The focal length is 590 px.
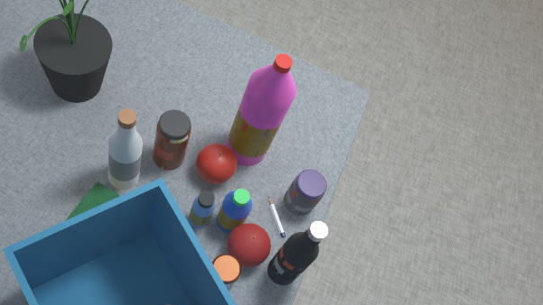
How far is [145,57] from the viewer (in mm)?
1316

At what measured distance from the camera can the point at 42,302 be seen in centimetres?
101.9

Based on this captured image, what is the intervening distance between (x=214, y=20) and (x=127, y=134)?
51.3 centimetres

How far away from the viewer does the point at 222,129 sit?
4.193 ft

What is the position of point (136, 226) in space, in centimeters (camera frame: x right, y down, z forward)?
(-24.1, 13.2, 105.1)

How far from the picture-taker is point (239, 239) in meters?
1.093

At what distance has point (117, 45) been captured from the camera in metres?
1.312

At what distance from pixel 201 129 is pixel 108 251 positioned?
332 millimetres

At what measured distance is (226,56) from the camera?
1.371 meters

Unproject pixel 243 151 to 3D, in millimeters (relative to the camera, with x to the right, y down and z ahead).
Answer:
(-57, -3, 1198)

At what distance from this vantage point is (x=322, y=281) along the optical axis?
6.598 ft

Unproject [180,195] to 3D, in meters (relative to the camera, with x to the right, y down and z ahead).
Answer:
(-0.183, 0.086, 1.182)

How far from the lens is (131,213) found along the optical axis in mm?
980

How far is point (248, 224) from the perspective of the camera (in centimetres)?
112.0
